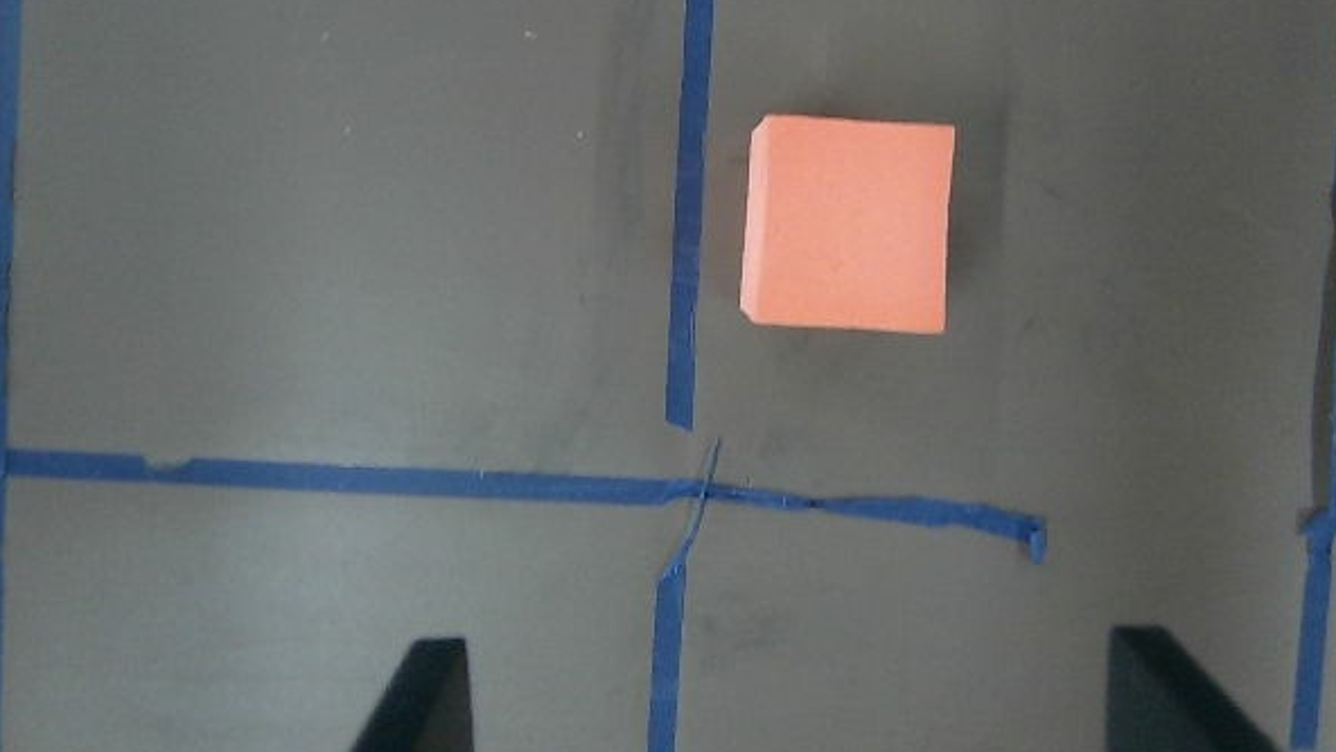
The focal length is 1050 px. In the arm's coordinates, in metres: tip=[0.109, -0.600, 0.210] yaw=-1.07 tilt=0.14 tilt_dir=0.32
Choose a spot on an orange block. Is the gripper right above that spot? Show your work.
Orange block: at (847, 220)
Spot straight below the gripper: (725, 450)
Gap right in the picture: about 0.036 m
Gap up in the picture: about 0.078 m
Picture right, in the arm's axes = (cos(yaw), sin(yaw)) = (cos(-1.07), sin(-1.07)) = (0.480, -0.877)
Picture up, in the arm's axes = (-sin(yaw), cos(yaw)) = (0.877, 0.480)
Move = gap right * picture right + gap up * picture up = 0.036 * (0.480, -0.877) + 0.078 * (0.877, 0.480) = (0.086, 0.006) m
Goal = tip + move = (0.109, -0.600) + (0.086, 0.006) = (0.195, -0.594) m
Length of the move = sqrt(0.086^2 + 0.006^2) = 0.086 m
Lined up (within 0.02 m)? 0.086 >= 0.02, so no
